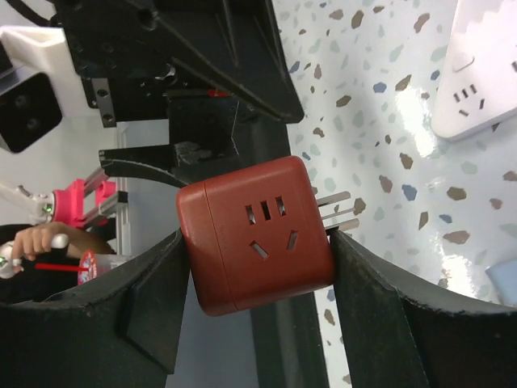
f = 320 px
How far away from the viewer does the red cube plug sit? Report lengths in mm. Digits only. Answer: 127
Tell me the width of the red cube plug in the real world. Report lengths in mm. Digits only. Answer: 55
